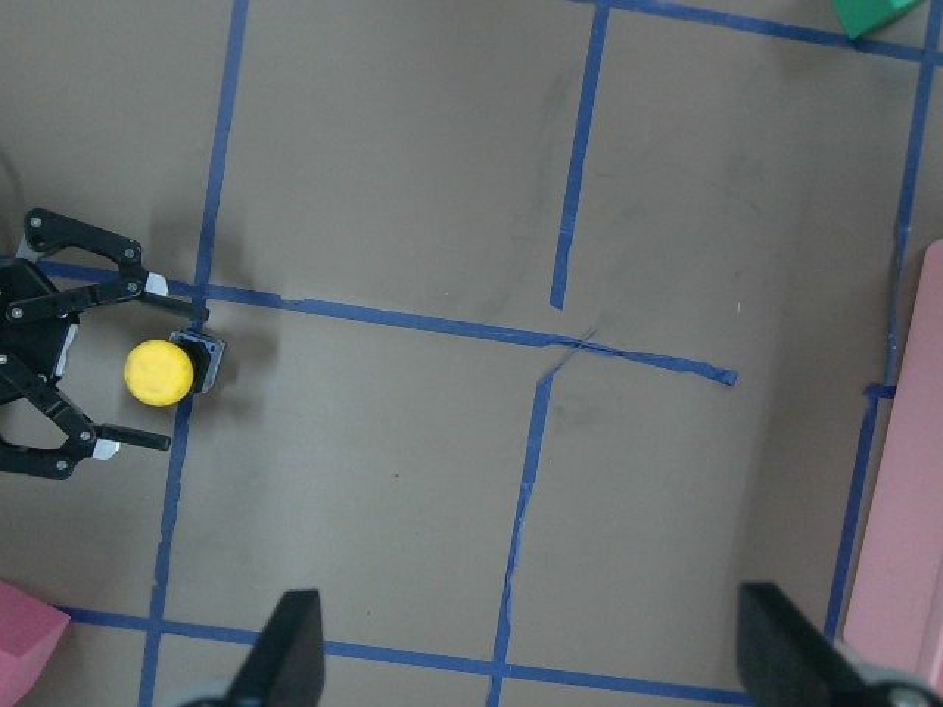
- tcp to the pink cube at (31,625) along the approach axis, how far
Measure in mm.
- 268 millimetres
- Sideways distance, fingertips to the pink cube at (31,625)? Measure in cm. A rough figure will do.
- Left 30 centimetres
